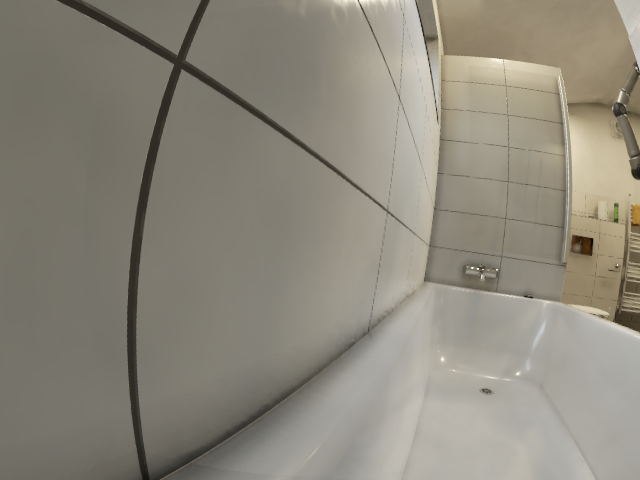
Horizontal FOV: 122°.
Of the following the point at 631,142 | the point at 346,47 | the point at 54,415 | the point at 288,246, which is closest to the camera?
the point at 54,415

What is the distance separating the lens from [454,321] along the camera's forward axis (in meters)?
1.340

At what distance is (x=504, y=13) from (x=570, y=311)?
1.801 metres

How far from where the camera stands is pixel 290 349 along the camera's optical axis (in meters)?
0.223

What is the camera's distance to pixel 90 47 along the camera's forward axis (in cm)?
6.3

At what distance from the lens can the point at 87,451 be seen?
72 millimetres

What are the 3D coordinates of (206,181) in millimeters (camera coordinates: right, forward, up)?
(-51, 126, 26)

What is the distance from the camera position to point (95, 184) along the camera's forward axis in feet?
0.256

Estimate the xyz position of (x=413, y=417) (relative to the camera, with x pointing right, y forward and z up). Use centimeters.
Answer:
(25.3, 69.1, -48.1)

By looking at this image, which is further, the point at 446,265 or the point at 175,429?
the point at 446,265

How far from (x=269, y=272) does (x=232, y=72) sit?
0.117m

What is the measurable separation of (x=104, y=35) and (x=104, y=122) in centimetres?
3.1

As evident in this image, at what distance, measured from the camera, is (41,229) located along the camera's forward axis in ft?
0.204

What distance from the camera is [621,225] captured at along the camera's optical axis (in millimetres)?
1830

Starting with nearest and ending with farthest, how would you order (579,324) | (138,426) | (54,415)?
(54,415), (138,426), (579,324)

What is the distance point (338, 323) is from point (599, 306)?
3.071 m

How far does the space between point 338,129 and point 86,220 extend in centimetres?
21.4

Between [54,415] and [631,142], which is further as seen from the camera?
[631,142]

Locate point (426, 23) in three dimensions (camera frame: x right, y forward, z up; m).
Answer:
(0.572, 1.253, 1.163)

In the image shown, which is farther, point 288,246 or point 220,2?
point 288,246

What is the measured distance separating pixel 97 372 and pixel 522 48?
2.669m

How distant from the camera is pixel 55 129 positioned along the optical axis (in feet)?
0.200

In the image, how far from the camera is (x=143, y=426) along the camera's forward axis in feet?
0.327
